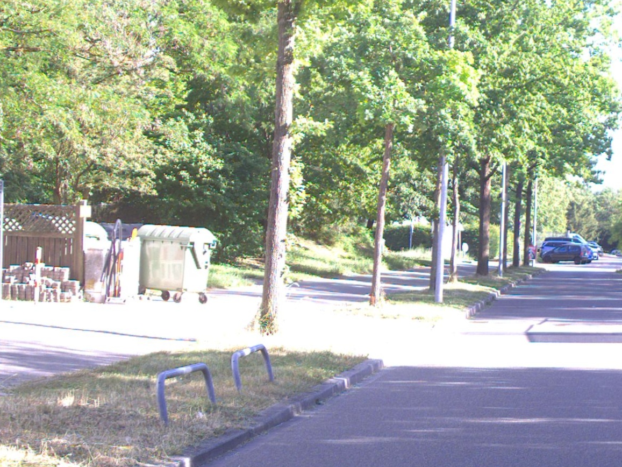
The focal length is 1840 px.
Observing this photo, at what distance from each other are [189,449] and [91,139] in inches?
1003

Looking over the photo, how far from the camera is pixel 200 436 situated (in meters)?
13.4

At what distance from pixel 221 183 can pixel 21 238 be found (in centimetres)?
2464

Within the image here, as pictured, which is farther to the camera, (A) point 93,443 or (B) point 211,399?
(B) point 211,399

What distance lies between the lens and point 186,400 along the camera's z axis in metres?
15.6

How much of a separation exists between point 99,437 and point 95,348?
9.21 m

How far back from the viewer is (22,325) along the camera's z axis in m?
24.7

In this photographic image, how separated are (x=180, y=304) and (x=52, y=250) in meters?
2.51

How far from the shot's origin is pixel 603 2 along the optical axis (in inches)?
2693

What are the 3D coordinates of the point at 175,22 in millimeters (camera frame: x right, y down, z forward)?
(-3469, -5357, 47362)

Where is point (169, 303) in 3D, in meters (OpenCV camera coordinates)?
(-2.55, 1.25, 33.10)

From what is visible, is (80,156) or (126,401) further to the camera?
(80,156)

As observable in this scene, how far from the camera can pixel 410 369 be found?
22.3m

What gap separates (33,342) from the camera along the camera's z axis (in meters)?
21.8

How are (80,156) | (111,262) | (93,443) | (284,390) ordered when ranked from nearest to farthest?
(93,443)
(284,390)
(111,262)
(80,156)

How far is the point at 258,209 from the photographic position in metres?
59.3

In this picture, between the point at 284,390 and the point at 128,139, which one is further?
the point at 128,139

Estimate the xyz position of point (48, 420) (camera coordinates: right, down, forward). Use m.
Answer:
(-1.92, 1.35, 13.48)

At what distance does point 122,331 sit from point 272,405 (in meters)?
9.55

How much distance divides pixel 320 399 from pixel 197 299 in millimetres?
18478

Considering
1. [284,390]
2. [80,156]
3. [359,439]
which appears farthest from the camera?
[80,156]

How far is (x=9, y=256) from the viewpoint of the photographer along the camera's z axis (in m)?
33.7

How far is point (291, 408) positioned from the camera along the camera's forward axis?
1607 cm
